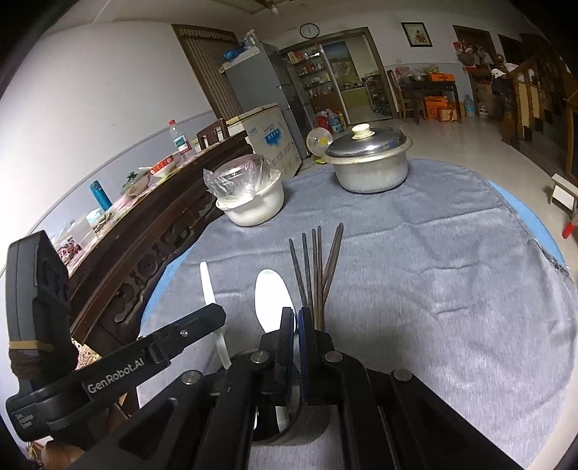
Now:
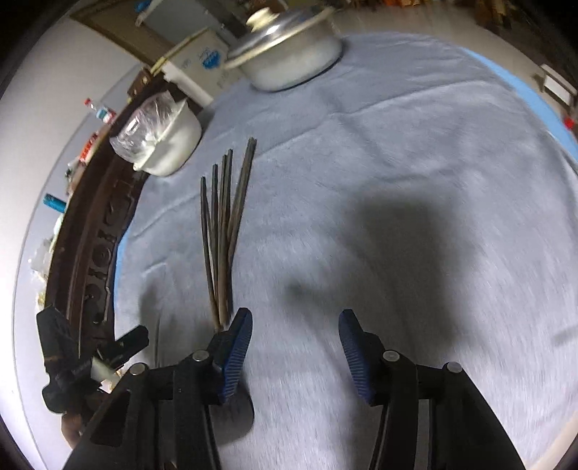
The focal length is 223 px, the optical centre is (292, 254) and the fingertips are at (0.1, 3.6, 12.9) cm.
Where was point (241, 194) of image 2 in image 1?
[334, 261]
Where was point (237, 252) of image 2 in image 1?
[329, 299]
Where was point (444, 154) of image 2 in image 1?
[469, 256]
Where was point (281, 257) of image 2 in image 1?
[368, 306]
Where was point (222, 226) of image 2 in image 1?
[317, 279]
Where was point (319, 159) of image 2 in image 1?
[395, 250]
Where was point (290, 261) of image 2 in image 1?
[376, 308]
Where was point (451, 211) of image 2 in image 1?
[470, 286]
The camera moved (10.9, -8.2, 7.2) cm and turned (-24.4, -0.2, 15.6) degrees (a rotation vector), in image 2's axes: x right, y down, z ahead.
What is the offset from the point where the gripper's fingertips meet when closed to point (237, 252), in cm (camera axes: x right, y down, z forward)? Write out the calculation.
In image 1: (329, 299)
Lens distortion: small
Without the rotation = (329, 299) rotated by (24.4, 0.2, -15.6) degrees = (328, 192)
Parallax in x = 328 - 237 = 91 px
Pixels from centre = 328 - 292 = 36 px
Depth = (focal length * move right - pixels from centre * move ahead) / parallax = (223 * 10.9 - 36 * 7.2) / 91 = (2430.7 - 259.2) / 91 = 2171.5 / 91 = 23.9 cm
Right of the camera: about -6.0 cm
Down from the camera: about -0.3 cm
From the fingertips = (right, down, depth) - fingertips = (-6.0, -0.3, 23.9) - (0.1, 3.6, 12.9) = (-6.1, -3.9, 11.0) cm
Between the fingers? no
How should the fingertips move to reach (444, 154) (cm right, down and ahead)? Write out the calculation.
In image 1: (469, 256)
Lens distortion: too large to triangulate
Estimated depth: about 14.5 cm
Right of the camera: about 13.2 cm
Down from the camera: about -8.7 cm
From the fingertips = (right, down, depth) - fingertips = (13.2, -8.7, 14.5) - (0.1, 3.6, 12.9) = (13.1, -12.3, 1.6) cm
Between the fingers? no
